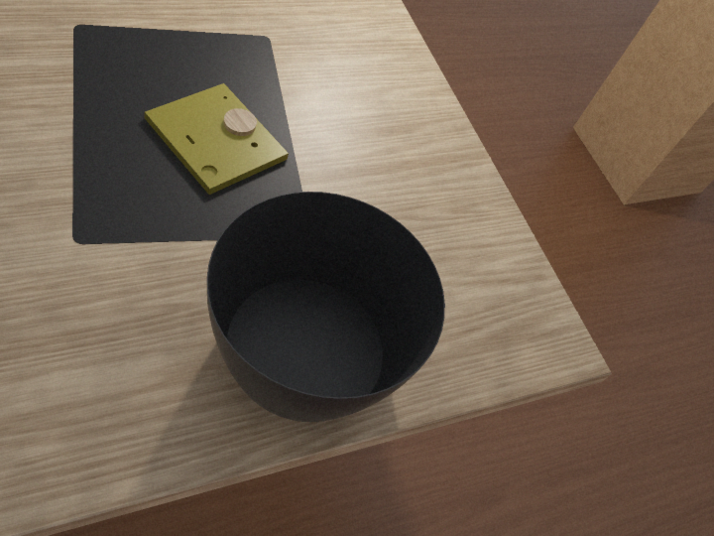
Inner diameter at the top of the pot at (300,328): 25 cm
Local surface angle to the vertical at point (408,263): 9°
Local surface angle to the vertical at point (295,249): 16°
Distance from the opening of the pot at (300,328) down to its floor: 14 cm
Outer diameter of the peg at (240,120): 5 cm
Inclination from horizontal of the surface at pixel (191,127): 0°
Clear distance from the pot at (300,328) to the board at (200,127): 15 cm
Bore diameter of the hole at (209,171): 2 cm
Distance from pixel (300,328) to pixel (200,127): 33 cm
